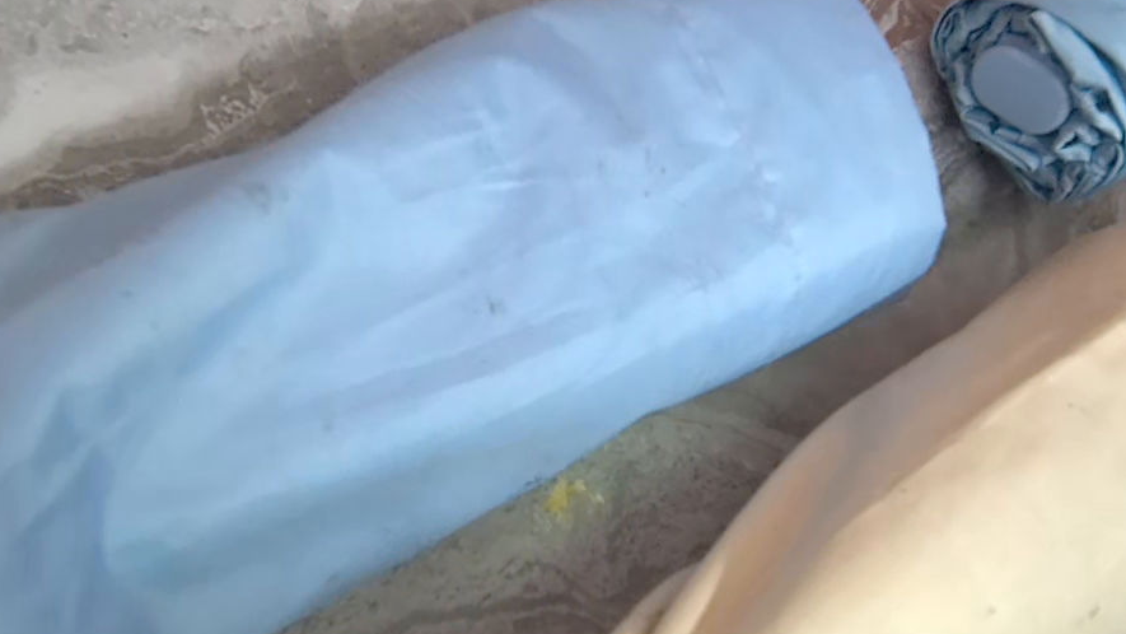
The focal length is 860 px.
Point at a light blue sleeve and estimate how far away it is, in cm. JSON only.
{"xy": [246, 369], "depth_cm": 10.2}
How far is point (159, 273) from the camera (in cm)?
9.5
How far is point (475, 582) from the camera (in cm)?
15.4
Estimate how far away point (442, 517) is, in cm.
12.4
